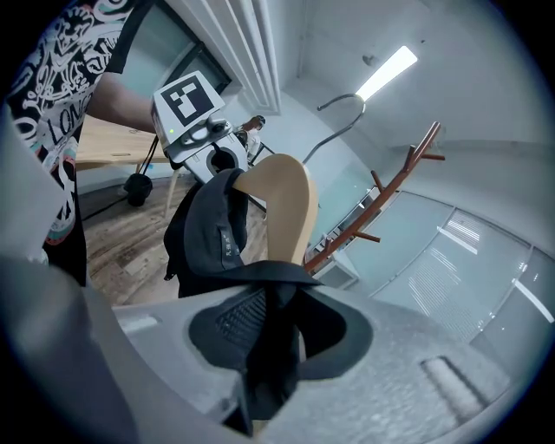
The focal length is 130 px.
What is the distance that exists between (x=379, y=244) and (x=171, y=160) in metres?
2.457

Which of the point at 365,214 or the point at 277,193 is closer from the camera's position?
the point at 277,193

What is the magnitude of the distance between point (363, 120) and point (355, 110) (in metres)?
0.317

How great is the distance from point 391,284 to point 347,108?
11.585 ft

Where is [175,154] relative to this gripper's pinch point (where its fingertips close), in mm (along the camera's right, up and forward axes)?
(-132, 139, 30)

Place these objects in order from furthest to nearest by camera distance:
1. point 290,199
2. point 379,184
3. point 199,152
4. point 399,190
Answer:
point 399,190 > point 379,184 > point 199,152 > point 290,199

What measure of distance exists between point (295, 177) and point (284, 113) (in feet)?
10.827

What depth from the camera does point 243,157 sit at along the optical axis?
0.680 ft

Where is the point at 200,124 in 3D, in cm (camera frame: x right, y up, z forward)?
(-10.6, 12.7, 13.7)

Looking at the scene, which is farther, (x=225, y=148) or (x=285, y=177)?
(x=225, y=148)

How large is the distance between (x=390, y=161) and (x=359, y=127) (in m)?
1.179

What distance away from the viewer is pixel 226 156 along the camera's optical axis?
0.197m

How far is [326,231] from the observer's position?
332.9 cm

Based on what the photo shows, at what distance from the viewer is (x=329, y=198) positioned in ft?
9.956

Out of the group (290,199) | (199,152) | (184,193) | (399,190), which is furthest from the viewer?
(399,190)

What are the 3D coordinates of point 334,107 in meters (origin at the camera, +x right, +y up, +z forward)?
(1.224, 2.536, 2.319)

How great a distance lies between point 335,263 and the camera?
64.11 inches

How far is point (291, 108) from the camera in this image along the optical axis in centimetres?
240.1

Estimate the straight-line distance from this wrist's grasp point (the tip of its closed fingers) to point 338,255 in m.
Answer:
1.984

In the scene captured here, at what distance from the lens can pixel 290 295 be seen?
93 mm

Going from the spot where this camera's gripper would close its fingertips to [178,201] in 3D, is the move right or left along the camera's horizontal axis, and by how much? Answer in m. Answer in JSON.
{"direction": "left", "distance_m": 1.360}

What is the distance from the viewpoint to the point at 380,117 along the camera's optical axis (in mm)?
1941

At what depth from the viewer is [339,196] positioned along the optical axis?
3004mm

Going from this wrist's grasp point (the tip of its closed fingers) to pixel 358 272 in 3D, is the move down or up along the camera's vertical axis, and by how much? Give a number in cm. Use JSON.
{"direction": "down", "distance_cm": 78.8}

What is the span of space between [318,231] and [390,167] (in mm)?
2426

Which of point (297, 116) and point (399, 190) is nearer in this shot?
point (399, 190)

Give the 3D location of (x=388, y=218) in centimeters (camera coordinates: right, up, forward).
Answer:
(188.6, 1.2, 192.2)
